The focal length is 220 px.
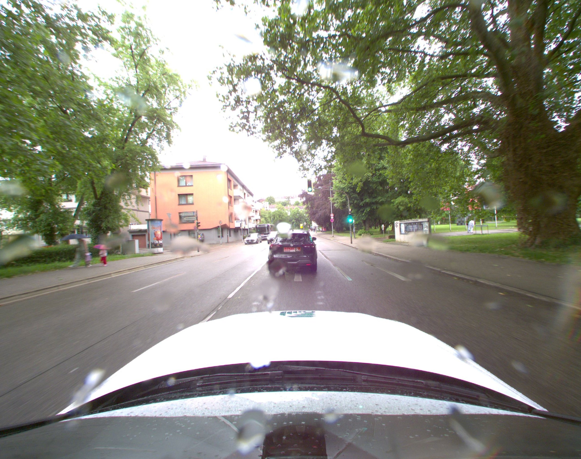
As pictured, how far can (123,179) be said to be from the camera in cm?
1558

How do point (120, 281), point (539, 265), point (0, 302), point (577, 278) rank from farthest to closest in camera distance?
1. point (120, 281)
2. point (539, 265)
3. point (0, 302)
4. point (577, 278)

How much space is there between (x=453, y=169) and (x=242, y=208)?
32.4m

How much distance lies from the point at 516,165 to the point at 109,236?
24.4 meters

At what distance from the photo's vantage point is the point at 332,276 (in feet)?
24.0

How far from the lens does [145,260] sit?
43.5 feet

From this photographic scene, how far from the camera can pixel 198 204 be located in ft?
108

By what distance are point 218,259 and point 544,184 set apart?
15.2 metres

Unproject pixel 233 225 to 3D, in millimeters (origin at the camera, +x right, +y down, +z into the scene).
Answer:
(-10546, -399, 37401)

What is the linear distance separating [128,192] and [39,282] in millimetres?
8329

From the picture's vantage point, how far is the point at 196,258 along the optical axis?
14888 mm

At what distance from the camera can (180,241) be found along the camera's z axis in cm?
3308

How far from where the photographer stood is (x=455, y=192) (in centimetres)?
1811

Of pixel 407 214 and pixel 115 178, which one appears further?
pixel 407 214

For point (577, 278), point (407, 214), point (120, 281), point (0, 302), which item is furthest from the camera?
point (407, 214)

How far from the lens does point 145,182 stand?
1751 cm

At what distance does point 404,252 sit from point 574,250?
234 inches

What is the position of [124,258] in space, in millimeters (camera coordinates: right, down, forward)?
(-11463, 1997, 14651)

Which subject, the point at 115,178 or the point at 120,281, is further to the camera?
the point at 115,178

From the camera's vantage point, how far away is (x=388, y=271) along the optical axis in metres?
7.90

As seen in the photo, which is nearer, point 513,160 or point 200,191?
point 513,160

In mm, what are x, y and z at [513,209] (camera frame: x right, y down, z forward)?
(8424, -702, 8350)

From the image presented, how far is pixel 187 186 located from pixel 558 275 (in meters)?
36.5
